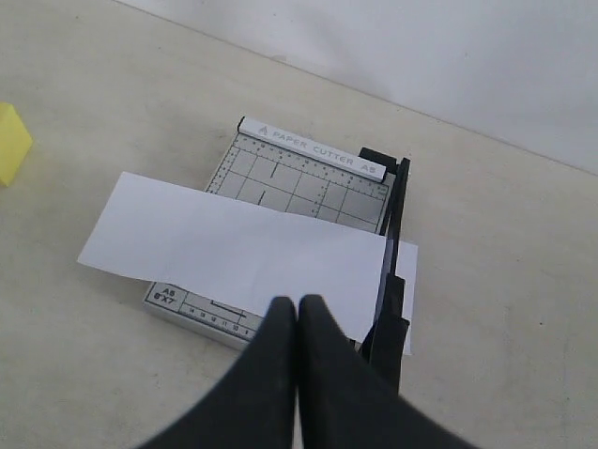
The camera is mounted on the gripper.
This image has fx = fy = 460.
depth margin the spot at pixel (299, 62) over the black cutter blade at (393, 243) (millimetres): 195
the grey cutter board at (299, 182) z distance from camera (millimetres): 478
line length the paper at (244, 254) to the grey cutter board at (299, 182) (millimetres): 98
